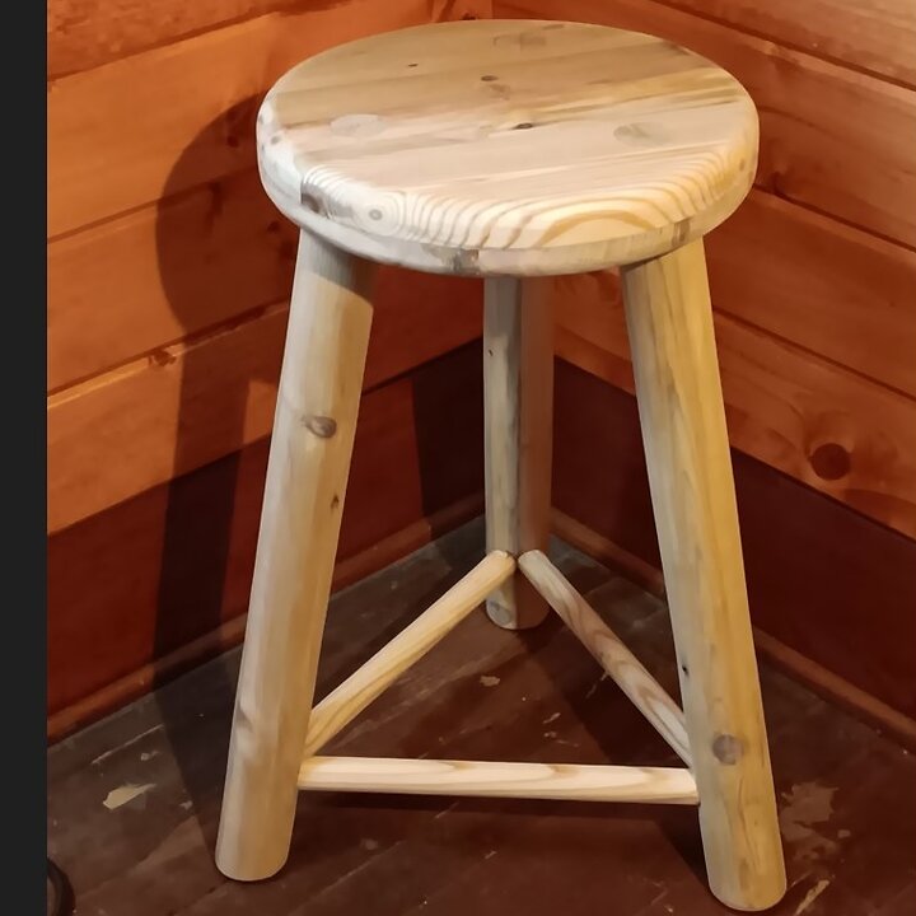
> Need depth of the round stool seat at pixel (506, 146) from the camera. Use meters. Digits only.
1.836
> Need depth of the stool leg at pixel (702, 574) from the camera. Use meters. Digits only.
1.950
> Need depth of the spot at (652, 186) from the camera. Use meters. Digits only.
1.780
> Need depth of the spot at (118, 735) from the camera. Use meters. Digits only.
2.247
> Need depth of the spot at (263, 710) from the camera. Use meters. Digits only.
2.025
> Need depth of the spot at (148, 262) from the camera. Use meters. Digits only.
2.119
